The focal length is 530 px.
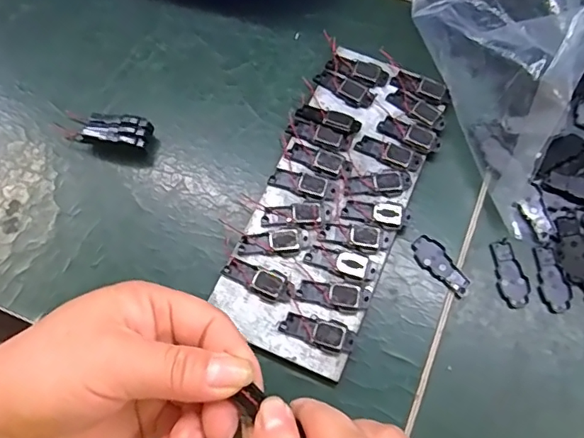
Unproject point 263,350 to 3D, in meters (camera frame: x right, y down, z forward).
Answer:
(-0.015, 0.068, 0.276)

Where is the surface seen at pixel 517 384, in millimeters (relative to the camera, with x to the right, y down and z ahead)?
(118, 87, 278)

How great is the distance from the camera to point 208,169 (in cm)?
31.8

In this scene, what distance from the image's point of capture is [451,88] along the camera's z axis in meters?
0.336

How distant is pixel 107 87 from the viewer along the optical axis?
34.1 cm

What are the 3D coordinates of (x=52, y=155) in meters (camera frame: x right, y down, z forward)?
(-0.145, -0.038, 0.321)

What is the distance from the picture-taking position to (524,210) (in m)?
0.310

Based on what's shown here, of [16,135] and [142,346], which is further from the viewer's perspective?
[16,135]

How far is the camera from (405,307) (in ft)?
0.953

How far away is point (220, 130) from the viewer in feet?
1.082

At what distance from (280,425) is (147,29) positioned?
0.906ft

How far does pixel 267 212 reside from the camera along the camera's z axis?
30.2cm

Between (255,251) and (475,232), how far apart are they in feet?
0.421

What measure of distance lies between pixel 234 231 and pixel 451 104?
0.511ft

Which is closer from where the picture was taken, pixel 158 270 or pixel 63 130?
pixel 158 270

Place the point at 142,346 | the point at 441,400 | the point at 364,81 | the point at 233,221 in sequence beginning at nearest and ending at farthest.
the point at 142,346 → the point at 441,400 → the point at 233,221 → the point at 364,81

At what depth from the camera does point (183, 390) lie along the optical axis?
8.22 inches

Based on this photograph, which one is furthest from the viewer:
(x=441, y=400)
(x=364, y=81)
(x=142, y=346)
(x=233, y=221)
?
(x=364, y=81)

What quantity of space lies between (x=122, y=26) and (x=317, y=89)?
0.143 meters

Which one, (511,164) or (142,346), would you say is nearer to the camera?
(142,346)

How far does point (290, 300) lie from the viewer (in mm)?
284

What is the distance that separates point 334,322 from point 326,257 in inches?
1.43

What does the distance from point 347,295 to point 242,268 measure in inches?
2.31
